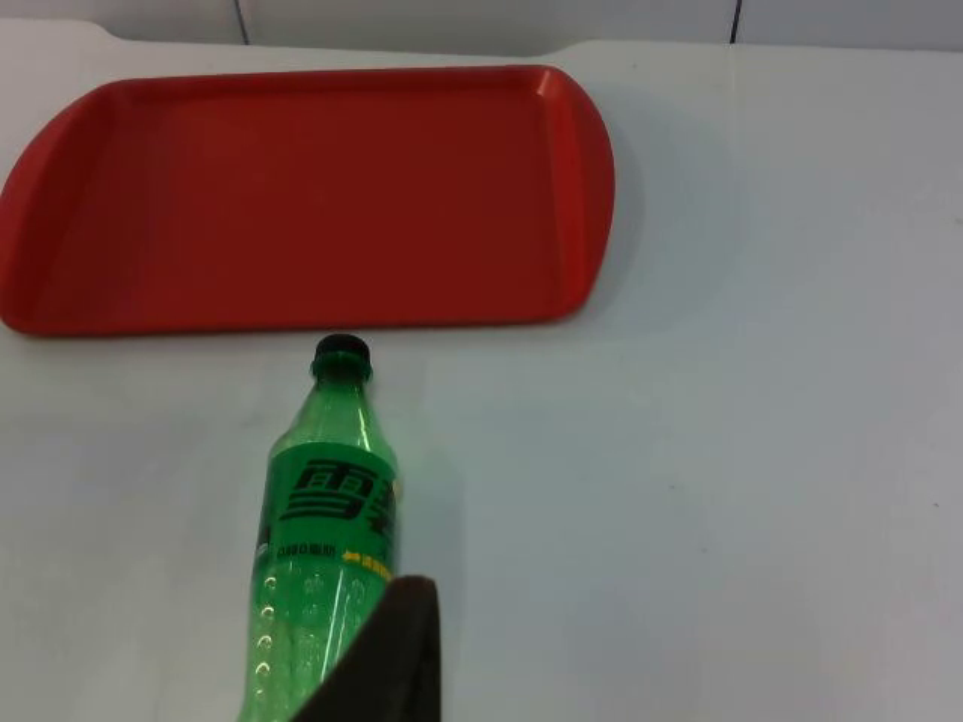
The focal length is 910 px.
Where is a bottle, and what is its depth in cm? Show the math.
Pixel: (325, 545)
Endpoints: (260, 523), (392, 540)
Size in the image = sqrt((392 - 260)^2 + (540 - 523)^2) = 133 px
Real size ≈ 5.7 cm
Distance from the camera = focal length * real size / size in the image = 910 * 5.7 / 133 = 39.0 cm
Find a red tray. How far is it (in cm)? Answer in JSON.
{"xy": [366, 196], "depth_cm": 61.5}
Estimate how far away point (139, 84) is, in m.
0.692
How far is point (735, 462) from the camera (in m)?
0.465
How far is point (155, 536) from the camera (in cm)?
45.2
